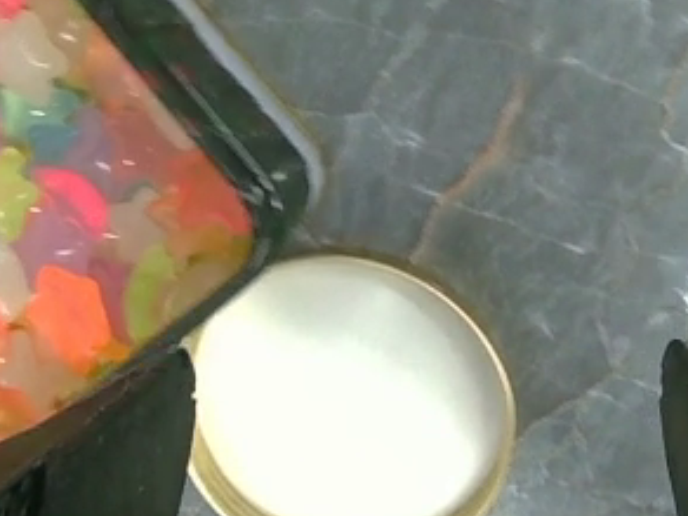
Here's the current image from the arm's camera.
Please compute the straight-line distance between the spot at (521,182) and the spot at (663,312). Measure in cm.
I get 4.6 centimetres.
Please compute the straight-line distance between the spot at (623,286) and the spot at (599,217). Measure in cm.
I get 1.8 centimetres.
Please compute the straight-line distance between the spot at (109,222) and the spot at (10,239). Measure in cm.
I get 3.0 centimetres.
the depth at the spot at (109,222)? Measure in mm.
Roughly 215 millimetres from the viewpoint.
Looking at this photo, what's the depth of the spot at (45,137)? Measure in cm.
About 21.9 centimetres.
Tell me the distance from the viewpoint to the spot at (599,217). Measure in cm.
Roughly 21.3 centimetres.
